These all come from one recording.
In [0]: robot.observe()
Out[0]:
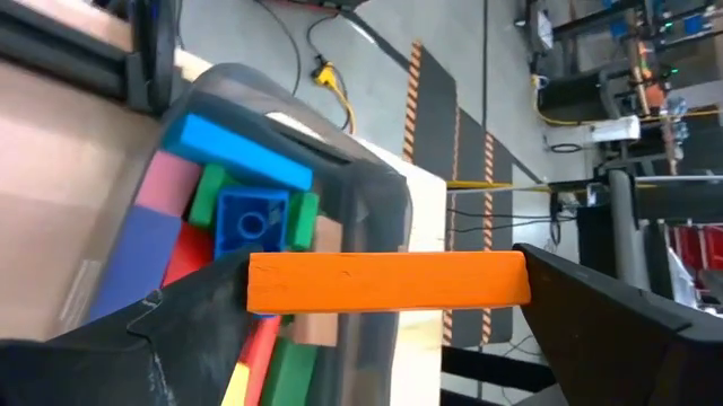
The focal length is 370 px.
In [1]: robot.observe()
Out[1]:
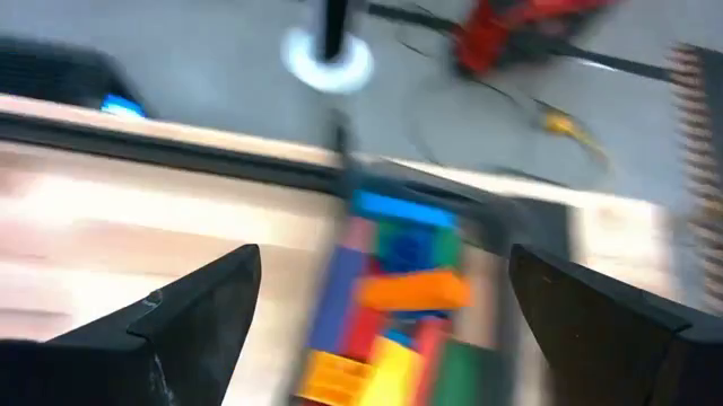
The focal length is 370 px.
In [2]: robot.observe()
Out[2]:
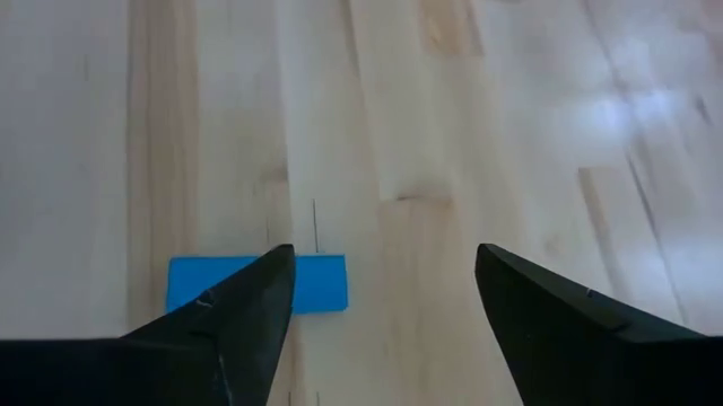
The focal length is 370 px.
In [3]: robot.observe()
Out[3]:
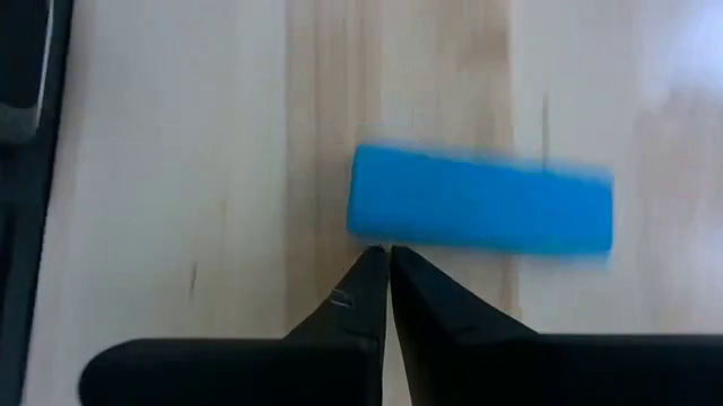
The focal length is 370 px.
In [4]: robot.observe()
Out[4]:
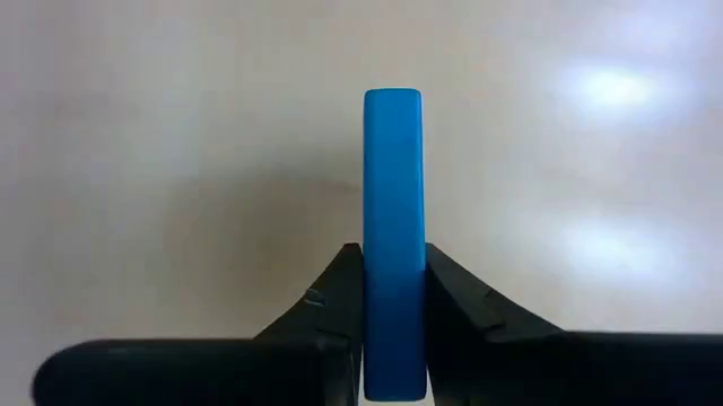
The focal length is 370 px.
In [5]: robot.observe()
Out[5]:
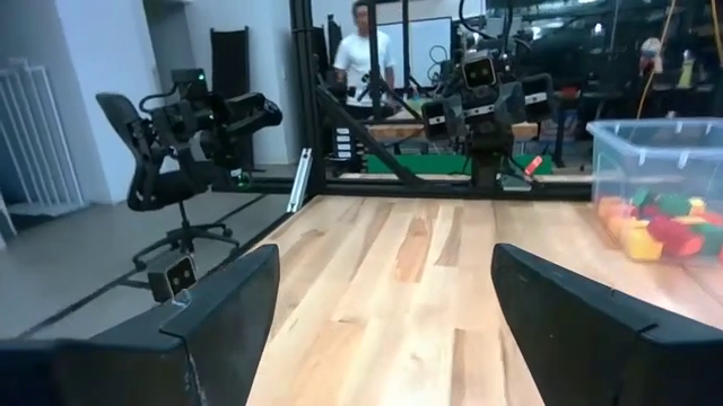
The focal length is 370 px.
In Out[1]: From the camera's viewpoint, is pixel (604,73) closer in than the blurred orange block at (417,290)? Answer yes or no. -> no
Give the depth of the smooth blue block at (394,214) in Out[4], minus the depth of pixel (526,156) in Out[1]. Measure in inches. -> -50.6 inches
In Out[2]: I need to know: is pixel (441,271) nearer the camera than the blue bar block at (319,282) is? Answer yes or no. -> no
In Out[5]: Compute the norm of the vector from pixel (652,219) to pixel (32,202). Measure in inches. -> 185.1 inches
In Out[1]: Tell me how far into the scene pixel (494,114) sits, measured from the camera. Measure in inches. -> 55.1 inches
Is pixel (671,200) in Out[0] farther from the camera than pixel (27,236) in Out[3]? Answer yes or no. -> yes
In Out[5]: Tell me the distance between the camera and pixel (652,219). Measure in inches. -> 17.7 inches
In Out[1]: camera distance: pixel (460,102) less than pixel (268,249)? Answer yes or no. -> no
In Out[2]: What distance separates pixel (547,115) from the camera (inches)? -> 9.4 inches
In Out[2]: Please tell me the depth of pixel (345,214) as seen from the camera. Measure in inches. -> 7.5 inches
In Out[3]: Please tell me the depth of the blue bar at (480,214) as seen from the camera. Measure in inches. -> 3.8 inches
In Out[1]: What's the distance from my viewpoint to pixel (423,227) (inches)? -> 11.6 inches
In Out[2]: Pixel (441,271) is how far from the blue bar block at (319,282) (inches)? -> 2.6 inches
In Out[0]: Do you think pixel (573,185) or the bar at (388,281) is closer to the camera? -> the bar at (388,281)
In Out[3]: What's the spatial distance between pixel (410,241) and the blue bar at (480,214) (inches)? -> 0.8 inches
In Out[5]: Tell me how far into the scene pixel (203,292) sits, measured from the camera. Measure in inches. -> 2.9 inches
